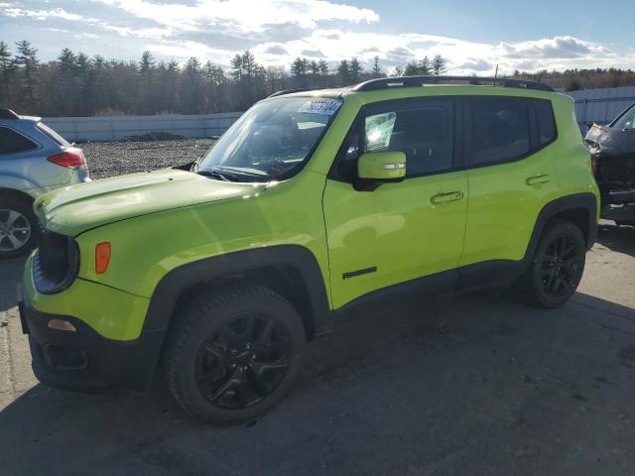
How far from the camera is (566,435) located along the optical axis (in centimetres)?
279

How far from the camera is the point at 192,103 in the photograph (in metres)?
78.6

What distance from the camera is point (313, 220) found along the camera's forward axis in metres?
2.93

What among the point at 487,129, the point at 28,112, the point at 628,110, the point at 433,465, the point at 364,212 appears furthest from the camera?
the point at 28,112

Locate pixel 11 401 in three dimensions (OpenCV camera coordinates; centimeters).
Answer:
(-191, 102, 323)

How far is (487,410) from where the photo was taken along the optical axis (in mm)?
3029

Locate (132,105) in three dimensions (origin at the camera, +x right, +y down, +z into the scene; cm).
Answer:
(-2687, -1923, 7494)

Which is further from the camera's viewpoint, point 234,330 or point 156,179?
point 156,179

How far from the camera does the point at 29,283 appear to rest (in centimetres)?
294

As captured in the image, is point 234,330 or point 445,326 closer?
point 234,330

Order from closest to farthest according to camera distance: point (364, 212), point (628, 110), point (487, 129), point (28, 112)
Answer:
point (364, 212) < point (487, 129) < point (628, 110) < point (28, 112)

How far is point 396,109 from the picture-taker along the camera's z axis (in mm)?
3424

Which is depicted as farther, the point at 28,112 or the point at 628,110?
the point at 28,112

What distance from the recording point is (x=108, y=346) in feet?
8.20

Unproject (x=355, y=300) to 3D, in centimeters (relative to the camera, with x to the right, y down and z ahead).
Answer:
(24, 39, 321)

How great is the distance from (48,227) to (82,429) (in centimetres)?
116

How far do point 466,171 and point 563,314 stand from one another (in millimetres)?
1760

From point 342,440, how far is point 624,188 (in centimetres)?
547

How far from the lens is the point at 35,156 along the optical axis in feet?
20.1

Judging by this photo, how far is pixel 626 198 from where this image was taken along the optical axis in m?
6.28

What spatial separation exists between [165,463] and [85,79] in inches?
3069

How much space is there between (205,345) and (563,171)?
10.3 feet

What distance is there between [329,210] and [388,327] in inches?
64.3
